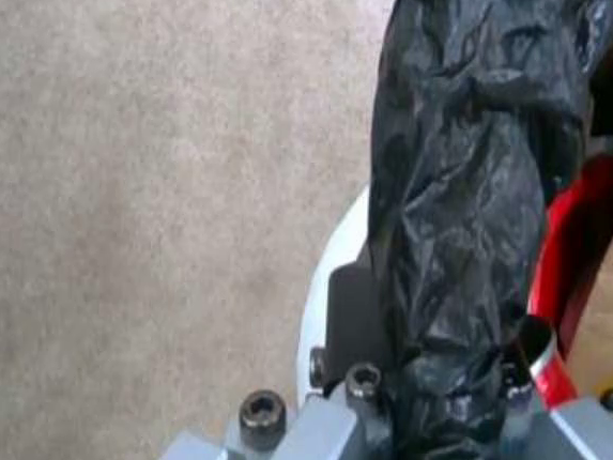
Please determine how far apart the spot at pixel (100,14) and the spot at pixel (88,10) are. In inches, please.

0.6 inches

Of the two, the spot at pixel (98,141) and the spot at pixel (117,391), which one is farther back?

the spot at pixel (98,141)

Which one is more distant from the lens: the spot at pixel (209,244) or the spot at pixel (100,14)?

the spot at pixel (100,14)

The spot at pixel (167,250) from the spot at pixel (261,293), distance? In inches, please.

4.1 inches

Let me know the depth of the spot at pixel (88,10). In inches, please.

26.3 inches

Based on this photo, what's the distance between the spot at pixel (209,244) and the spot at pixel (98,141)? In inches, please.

6.0 inches

